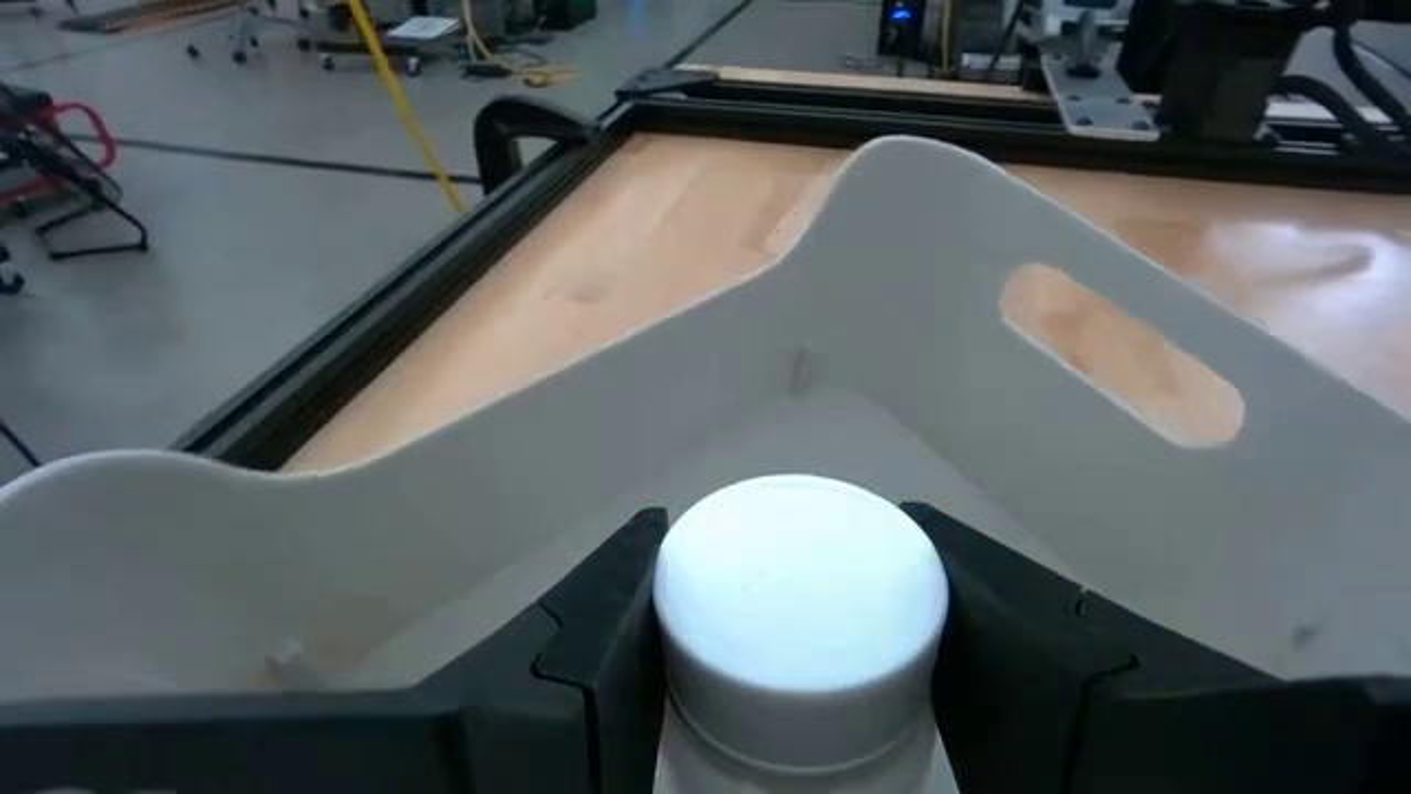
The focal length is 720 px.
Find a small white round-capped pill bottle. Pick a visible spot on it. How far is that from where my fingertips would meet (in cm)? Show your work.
Where the fingertips would meet: at (777, 528), depth ≈ 11.0 cm
Small white round-capped pill bottle: at (803, 594), depth ≈ 8.1 cm
Forward = object depth − fingertip depth = 8.1 − 11.0 = -2.9 cm
Right of the fingertips ≈ 0.0 cm
Down from the fingertips ≈ 0.3 cm
Straight-line distance = √(forward² + right² + down²) = √((-2.9)² + 0.0² + 0.3²) = 2.9 cm
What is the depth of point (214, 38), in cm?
432.7
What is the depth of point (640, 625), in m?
0.077
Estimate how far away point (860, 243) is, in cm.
23.5
